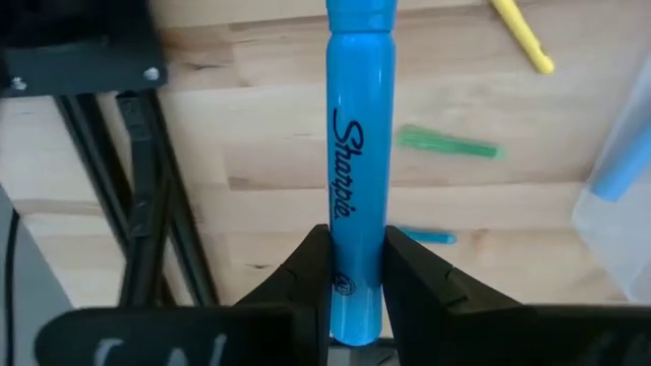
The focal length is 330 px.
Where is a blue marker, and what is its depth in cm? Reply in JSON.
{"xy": [362, 18], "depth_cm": 7.2}
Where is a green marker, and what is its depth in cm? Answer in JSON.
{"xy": [417, 137], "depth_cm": 26.7}
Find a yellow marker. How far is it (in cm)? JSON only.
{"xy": [539, 55], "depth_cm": 22.6}
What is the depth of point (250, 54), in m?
0.245
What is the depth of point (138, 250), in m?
0.252
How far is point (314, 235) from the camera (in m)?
0.097
